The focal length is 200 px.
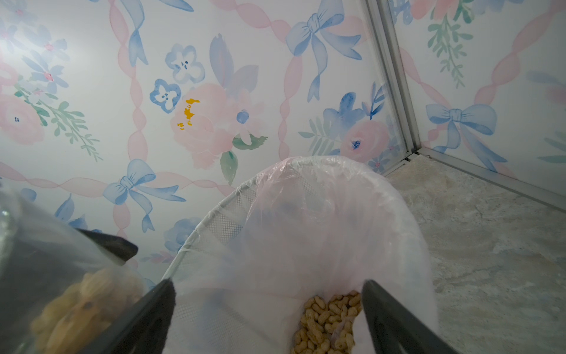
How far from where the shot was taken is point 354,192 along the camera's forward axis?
0.192 m

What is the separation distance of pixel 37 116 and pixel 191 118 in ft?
0.964

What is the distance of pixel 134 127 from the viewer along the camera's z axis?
0.434 m

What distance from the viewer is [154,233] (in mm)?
555

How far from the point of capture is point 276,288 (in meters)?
0.327

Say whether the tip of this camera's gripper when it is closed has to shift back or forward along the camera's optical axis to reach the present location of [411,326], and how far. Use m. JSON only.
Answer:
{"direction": "back", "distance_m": 0.031}

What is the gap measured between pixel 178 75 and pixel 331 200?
0.385 m

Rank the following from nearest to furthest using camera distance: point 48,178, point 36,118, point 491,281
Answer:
point 491,281, point 36,118, point 48,178

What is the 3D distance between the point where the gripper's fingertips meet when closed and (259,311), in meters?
0.261

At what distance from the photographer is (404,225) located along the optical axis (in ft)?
0.395

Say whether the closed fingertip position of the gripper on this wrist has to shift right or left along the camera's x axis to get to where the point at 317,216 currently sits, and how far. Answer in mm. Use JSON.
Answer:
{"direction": "right", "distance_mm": 65}

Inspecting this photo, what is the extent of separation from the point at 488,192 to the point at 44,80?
2.814ft

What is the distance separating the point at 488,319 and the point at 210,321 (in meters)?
0.368

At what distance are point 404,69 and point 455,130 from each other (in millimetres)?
172

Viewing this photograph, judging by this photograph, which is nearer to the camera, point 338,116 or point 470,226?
point 470,226

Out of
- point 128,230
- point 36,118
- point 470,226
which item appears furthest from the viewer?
point 128,230

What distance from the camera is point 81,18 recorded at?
347mm

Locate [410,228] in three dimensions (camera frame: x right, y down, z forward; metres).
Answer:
(0.084, 0.028, 0.118)

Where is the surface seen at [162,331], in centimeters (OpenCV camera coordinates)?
(-4.6, 6.2, 8.5)

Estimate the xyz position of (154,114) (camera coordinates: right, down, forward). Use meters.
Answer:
(-0.252, -0.126, 0.431)

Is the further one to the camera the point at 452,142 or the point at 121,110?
the point at 452,142

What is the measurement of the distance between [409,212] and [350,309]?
11.05 inches

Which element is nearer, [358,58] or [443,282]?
[443,282]

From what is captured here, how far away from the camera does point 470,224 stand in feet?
1.154

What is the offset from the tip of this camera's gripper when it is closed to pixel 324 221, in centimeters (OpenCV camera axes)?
(7.4, 0.6, 17.8)

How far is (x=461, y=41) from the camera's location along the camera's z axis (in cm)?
33.6

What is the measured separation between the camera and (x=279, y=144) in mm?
520
